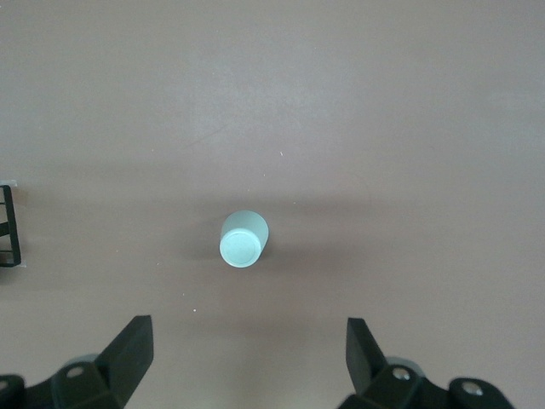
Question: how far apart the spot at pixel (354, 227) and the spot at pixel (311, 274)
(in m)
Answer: 0.106 m

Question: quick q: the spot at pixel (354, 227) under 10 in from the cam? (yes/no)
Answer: no

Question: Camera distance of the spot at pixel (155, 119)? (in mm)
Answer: 496 mm

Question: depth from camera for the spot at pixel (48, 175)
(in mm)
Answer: 510 mm

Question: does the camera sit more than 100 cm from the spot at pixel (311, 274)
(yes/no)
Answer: no

